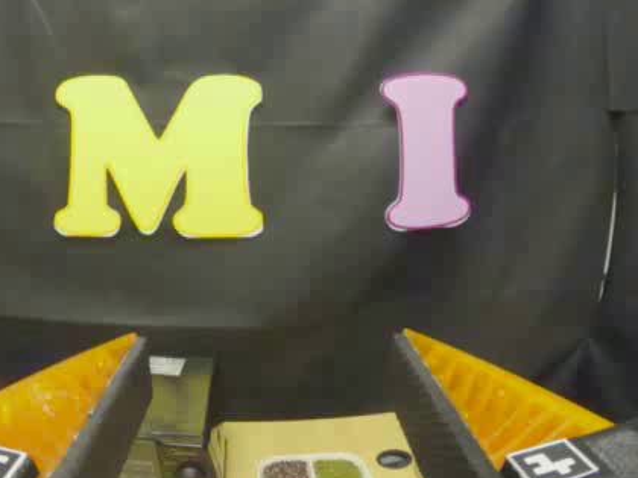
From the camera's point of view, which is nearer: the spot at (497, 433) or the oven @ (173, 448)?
The spot at (497, 433) is closer to the camera.

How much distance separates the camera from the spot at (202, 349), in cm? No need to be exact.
It's roughly 82 cm from the lens.

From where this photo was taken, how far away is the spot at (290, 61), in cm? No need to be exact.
It's 78 cm away.

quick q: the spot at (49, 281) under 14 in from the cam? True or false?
false

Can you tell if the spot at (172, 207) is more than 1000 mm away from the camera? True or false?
false

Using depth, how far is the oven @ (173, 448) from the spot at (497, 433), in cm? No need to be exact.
45 cm or so.

